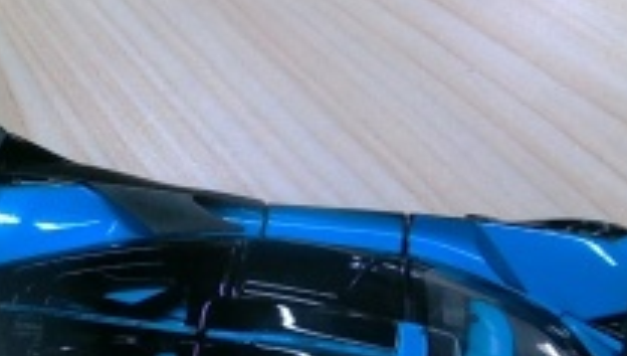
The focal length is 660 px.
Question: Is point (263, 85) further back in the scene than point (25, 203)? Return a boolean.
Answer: true

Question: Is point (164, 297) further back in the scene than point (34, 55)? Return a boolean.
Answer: false

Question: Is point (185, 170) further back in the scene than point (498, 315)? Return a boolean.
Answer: true

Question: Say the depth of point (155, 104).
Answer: The depth is 16.4 cm.

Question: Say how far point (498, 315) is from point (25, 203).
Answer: Straight line: 8.1 cm.

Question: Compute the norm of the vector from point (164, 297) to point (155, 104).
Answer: Roughly 7.8 cm in a straight line.

